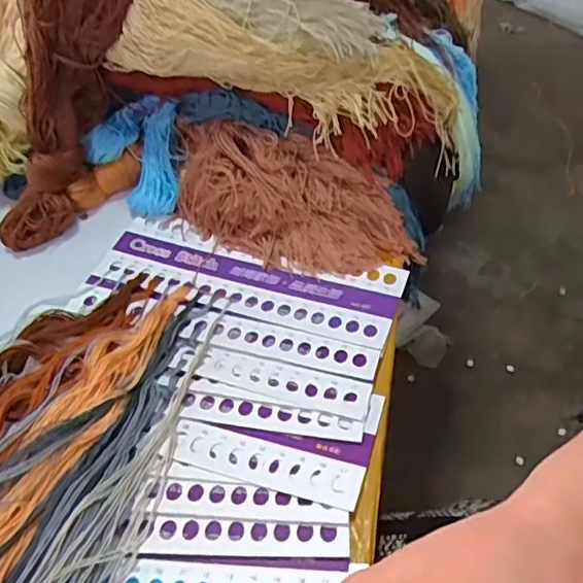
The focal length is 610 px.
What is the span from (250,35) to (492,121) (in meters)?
1.06

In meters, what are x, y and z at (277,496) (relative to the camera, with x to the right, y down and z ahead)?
(-0.008, 0.123, 0.364)

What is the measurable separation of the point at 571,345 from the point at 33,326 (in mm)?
980

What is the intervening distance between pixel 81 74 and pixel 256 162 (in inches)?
5.84

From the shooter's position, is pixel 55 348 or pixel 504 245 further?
pixel 504 245

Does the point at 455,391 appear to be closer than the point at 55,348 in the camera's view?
No

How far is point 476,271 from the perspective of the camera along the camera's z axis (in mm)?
1212

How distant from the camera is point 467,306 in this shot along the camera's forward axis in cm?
115.8

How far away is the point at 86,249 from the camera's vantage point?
505 mm

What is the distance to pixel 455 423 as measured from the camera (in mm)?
1043

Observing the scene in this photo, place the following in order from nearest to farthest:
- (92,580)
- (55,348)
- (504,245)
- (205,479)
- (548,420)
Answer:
(92,580)
(205,479)
(55,348)
(548,420)
(504,245)

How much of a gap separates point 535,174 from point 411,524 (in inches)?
43.18

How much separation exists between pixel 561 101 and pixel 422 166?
1145mm

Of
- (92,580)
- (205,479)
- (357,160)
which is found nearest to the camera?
(92,580)

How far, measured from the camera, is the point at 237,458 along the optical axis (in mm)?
381

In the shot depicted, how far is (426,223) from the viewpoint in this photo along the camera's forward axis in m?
0.51

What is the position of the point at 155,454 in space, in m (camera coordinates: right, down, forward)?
(-0.086, 0.103, 0.383)

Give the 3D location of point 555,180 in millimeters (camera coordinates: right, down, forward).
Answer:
(578, -242, 1331)

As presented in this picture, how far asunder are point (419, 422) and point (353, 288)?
0.63m

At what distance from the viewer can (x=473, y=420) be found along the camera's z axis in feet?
3.43

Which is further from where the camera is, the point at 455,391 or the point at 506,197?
the point at 506,197

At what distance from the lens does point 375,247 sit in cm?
48.7

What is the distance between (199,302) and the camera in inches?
18.17
